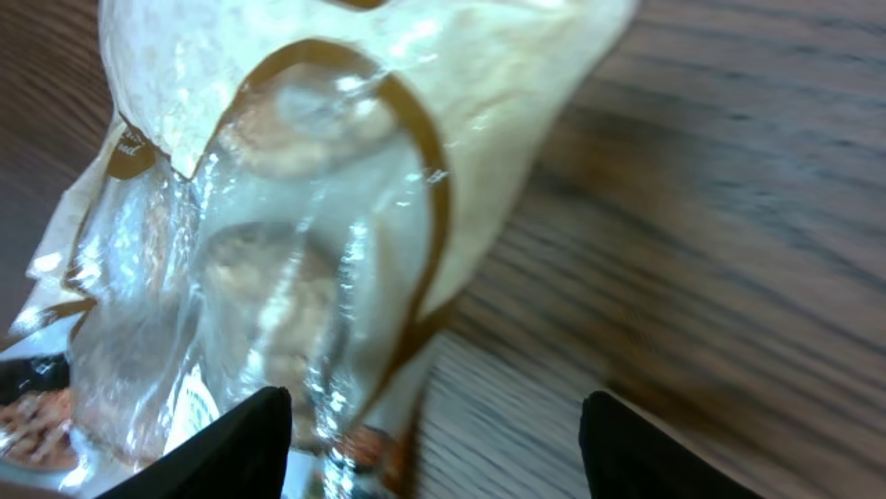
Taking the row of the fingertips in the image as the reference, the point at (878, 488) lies below it.
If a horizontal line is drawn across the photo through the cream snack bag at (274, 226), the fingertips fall below it.
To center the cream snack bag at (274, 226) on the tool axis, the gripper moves 4.5 cm left and 2.6 cm up.
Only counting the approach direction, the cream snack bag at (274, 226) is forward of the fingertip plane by 4.1 cm.
